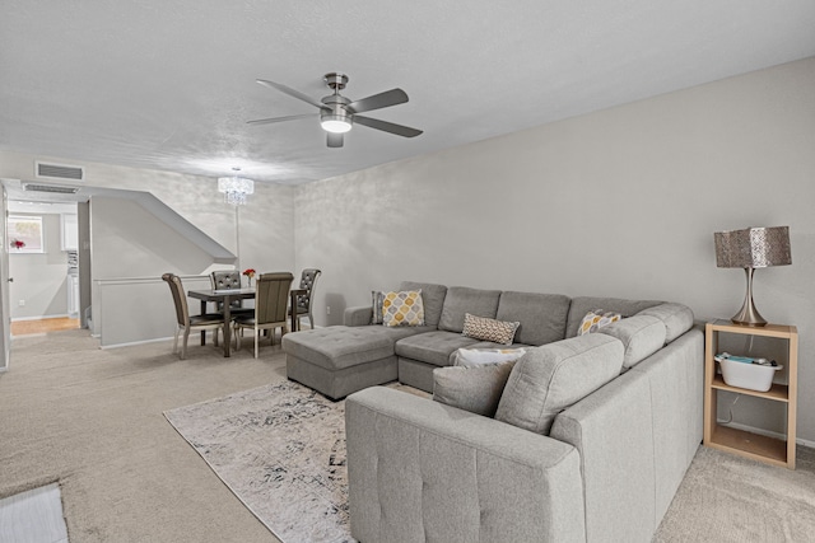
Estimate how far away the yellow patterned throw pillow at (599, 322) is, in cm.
294.8
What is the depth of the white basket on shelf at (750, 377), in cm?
241.4
